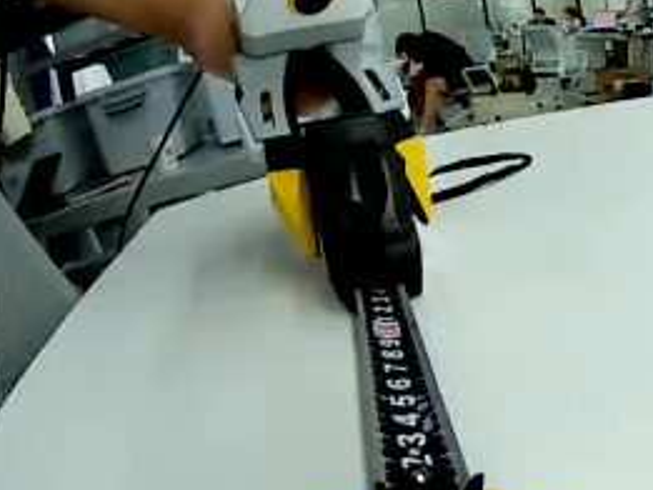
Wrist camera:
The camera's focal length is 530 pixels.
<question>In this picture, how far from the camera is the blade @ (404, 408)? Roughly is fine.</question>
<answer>About 15 centimeters.</answer>
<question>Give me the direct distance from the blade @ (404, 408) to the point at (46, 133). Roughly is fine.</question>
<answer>About 139 centimeters.</answer>
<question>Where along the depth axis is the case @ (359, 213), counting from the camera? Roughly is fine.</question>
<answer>About 23 centimeters.</answer>
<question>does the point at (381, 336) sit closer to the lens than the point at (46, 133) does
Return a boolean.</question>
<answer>True</answer>
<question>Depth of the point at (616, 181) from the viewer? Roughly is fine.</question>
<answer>About 33 centimeters.</answer>
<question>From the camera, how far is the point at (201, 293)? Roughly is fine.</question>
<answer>About 32 centimeters.</answer>
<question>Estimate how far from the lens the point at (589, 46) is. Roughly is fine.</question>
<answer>About 425 centimeters.</answer>
